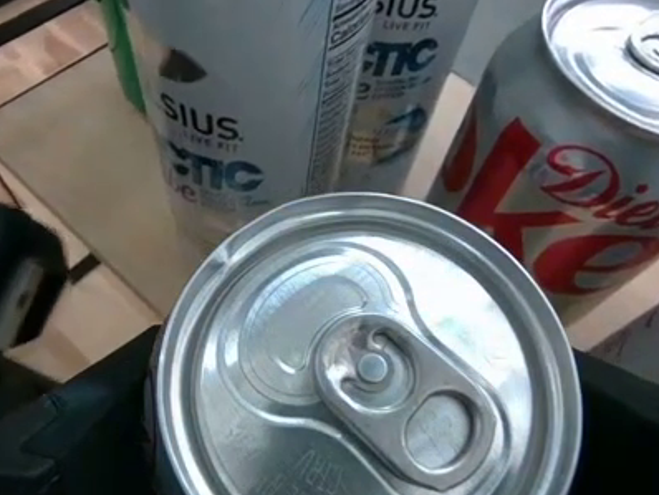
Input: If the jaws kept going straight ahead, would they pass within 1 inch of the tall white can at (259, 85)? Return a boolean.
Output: False
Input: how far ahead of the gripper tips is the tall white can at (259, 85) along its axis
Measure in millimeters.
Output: Roughly 19 millimeters.
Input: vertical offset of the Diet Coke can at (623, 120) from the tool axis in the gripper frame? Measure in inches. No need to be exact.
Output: It's 2 inches up in the gripper's frame.
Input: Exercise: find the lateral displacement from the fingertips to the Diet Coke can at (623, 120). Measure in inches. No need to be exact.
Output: Something like 2 inches right.
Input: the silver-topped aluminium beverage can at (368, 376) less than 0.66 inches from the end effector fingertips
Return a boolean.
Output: False
